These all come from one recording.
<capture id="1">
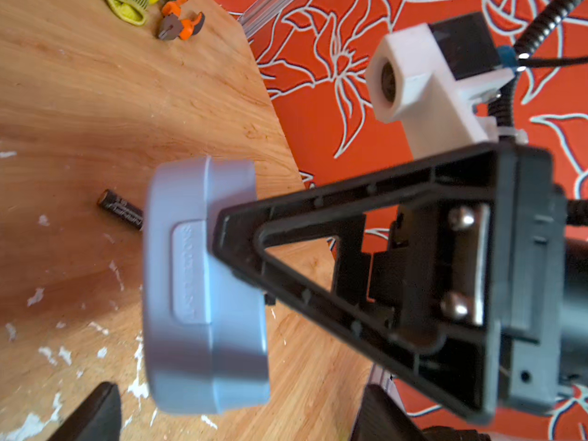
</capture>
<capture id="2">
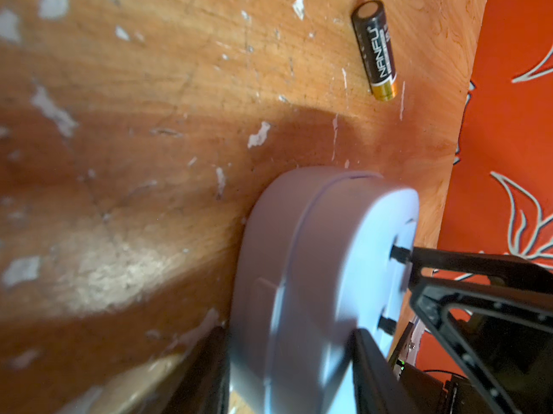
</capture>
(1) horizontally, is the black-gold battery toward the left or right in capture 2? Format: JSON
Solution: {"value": "right"}
